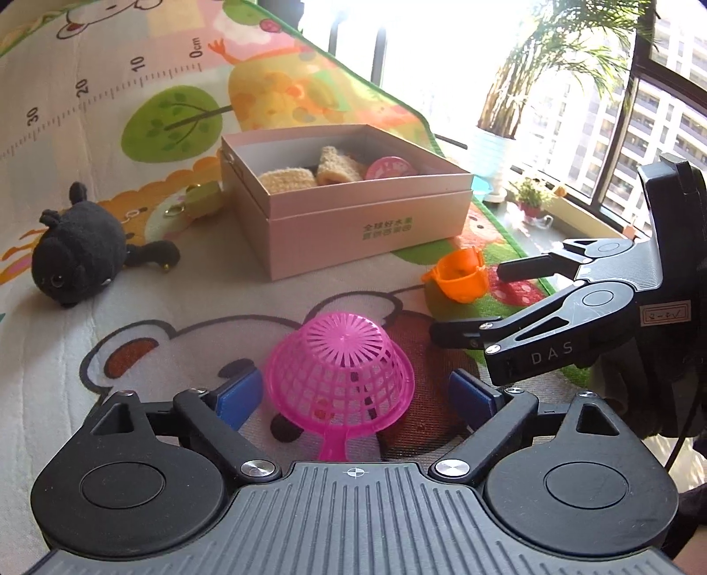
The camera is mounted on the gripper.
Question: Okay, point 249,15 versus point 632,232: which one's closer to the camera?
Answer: Point 249,15, it seems.

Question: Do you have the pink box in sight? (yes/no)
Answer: yes

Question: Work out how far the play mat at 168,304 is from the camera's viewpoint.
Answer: That's 21.0 centimeters.

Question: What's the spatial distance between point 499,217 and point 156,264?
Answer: Roughly 178.0 centimeters in a straight line.

